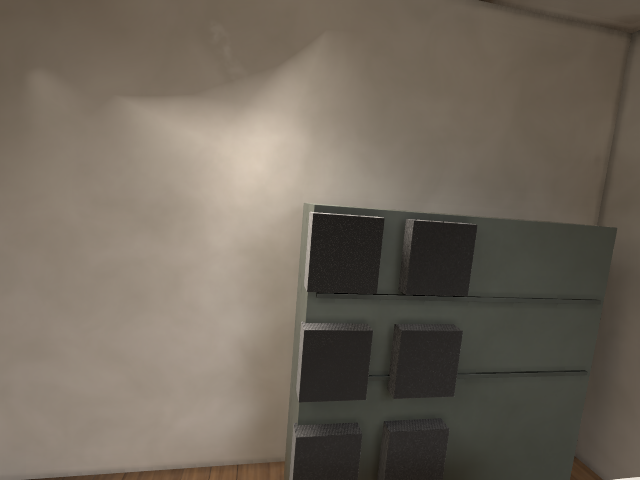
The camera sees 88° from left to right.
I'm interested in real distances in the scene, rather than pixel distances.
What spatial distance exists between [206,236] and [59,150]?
28.40 inches

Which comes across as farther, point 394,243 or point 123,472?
point 123,472

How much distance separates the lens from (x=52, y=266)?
1.525 meters

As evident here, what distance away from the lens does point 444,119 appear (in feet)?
5.805

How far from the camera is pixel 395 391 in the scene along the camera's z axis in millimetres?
1387

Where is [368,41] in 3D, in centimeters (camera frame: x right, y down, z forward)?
(23.9, -98.0, 164.4)

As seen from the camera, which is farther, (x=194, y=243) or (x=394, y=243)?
(x=194, y=243)

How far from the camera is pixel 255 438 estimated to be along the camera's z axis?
1.820 meters

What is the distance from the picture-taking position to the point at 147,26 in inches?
57.68

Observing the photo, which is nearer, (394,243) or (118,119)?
(394,243)

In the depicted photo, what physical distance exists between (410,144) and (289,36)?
79.3cm

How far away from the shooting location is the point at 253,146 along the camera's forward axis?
5.292ft

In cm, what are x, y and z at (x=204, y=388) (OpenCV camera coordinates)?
(-60.0, 77.2, 173.1)

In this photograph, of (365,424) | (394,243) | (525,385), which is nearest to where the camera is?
(394,243)

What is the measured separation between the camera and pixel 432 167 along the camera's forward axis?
179.3 centimetres

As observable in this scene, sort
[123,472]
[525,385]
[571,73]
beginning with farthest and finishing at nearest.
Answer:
[571,73] → [123,472] → [525,385]

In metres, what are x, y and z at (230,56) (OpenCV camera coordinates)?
(-0.414, -0.849, 1.541)

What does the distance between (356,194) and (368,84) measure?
550 millimetres

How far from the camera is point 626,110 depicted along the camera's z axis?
1907 mm

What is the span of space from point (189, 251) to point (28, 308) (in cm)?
75.5

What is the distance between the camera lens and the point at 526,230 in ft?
4.850

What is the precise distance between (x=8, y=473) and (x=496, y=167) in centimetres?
294.0

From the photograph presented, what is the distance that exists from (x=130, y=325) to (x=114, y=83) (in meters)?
1.118
